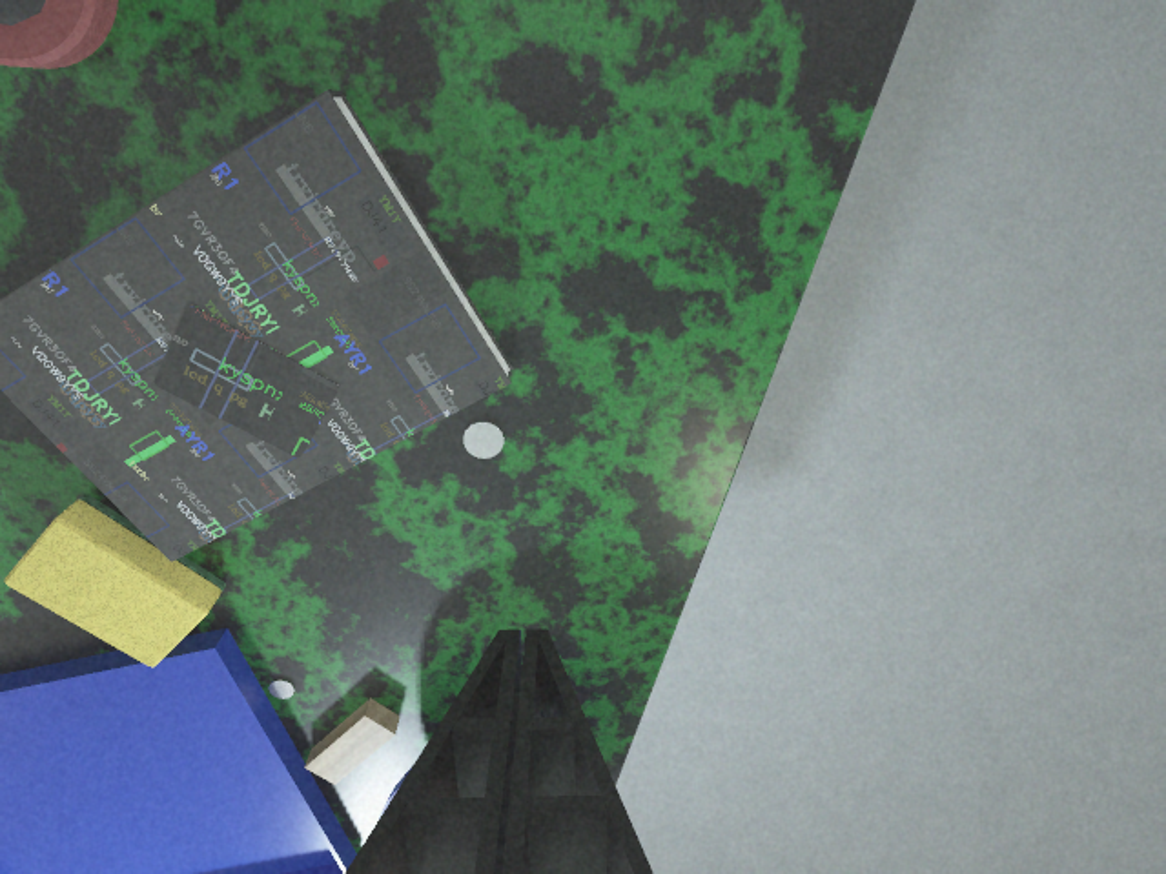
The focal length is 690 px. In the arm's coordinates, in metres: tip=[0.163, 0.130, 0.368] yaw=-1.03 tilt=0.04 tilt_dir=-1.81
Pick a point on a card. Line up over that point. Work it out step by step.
Card: pixel (245, 381)
Going straight down, the gripper lands at: (540, 291)
Error right in the image ≈ -0.164 m
Error up in the image ≈ -0.042 m
Image right, in the arm's axes = (cos(yaw), sin(yaw)) = (cos(-1.03), sin(-1.03)) = (0.515, -0.857)
Image up, in the arm's axes = (-sin(yaw), cos(yaw)) = (0.857, 0.515)
Move = error right · image right + error up · image up = -0.164 · (0.515, -0.857) + (-0.042) · (0.857, 0.515) = (-0.120, 0.119) m
Target = tip + move = (0.163, 0.130) + (-0.120, 0.119) = (0.043, 0.249) m
Length of the move = √((-0.120)² + 0.119²) = 0.169 m
Lined up before the move (within 0.02 m)? 0.169 ≥ 0.02, so no
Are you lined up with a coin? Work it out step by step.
Coin: pixel (483, 439)
Going straight down, the gripper lands at: (540, 291)
Error right in the image ≈ -0.039 m
Error up in the image ≈ -0.092 m
Image right, in the arm's axes = (cos(yaw), sin(yaw)) = (cos(-1.03), sin(-1.03)) = (0.515, -0.857)
Image up, in the arm's axes = (-sin(yaw), cos(yaw)) = (0.857, 0.515)
Move = error right · image right + error up · image up = -0.039 · (0.515, -0.857) + (-0.092) · (0.857, 0.515) = (-0.099, -0.014) m
Target = tip + move = (0.163, 0.130) + (-0.099, -0.014) = (0.064, 0.116) m
Length of the move = √((-0.099)² + (-0.014)²) = 0.100 m
Lined up (within 0.02 m)? 0.100 ≥ 0.02, so no
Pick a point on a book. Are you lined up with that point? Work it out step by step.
Book: pixel (274, 275)
Going straight down, the gripper lands at: (540, 291)
Error right in the image ≈ -0.137 m
Error up in the image ≈ 0.016 m
Image right, in the arm's axes = (cos(yaw), sin(yaw)) = (cos(-1.03), sin(-1.03)) = (0.515, -0.857)
Image up, in the arm's axes = (-sin(yaw), cos(yaw)) = (0.857, 0.515)
Move = error right · image right + error up · image up = -0.137 · (0.515, -0.857) + 0.016 · (0.857, 0.515) = (-0.057, 0.126) m
Target = tip + move = (0.163, 0.130) + (-0.057, 0.126) = (0.106, 0.256) m
Length of the move = √((-0.057)² + 0.126²) = 0.138 m
Lined up (within 0.02 m)? 0.138 ≥ 0.02, so no
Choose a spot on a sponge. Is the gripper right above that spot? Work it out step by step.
Sponge: pixel (115, 581)
Going straight down, the gripper lands at: (540, 291)
Error right in the image ≈ -0.269 m
Error up in the image ≈ -0.170 m
Image right, in the arm's axes = (cos(yaw), sin(yaw)) = (cos(-1.03), sin(-1.03)) = (0.515, -0.857)
Image up, in the arm's axes = (-sin(yaw), cos(yaw)) = (0.857, 0.515)
Move = error right · image right + error up · image up = -0.269 · (0.515, -0.857) + (-0.170) · (0.857, 0.515) = (-0.284, 0.143) m
Target = tip + move = (0.163, 0.130) + (-0.284, 0.143) = (-0.121, 0.273) m
Length of the move = √((-0.284)² + 0.143²) = 0.318 m
Lined up (within 0.02 m)? 0.318 ≥ 0.02, so no
